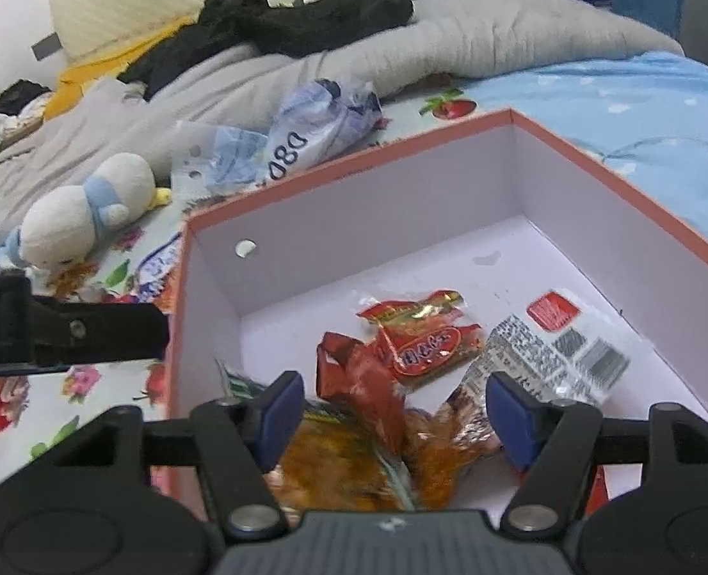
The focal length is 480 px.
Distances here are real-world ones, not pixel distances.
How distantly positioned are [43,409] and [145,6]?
182.9 centimetres

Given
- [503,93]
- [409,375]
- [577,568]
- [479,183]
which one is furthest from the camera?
[503,93]

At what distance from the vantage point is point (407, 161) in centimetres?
39.7

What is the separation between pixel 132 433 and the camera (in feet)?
0.254

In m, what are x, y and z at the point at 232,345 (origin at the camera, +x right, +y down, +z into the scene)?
(-0.104, 0.050, 0.396)

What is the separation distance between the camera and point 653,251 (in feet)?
0.836

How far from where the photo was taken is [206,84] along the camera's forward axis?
767mm

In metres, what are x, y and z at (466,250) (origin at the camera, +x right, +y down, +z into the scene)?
(0.106, -0.035, 0.435)

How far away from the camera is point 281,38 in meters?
0.838

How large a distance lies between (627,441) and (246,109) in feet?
2.390

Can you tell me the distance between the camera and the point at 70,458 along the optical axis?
0.069 m

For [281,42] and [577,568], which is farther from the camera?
[281,42]

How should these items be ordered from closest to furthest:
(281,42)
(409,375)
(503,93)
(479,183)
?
(409,375) → (479,183) → (503,93) → (281,42)

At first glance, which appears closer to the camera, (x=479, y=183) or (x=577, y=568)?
(x=577, y=568)

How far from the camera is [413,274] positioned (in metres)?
0.431

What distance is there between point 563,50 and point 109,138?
819 mm

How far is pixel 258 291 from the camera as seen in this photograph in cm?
43.9

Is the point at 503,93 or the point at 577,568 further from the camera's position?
the point at 503,93

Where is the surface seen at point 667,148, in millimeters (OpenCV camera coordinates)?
(380, -168, 469)

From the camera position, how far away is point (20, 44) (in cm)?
163.4

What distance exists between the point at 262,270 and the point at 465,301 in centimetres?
18.3

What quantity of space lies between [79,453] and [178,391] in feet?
0.617

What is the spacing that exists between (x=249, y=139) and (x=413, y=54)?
29.5 centimetres
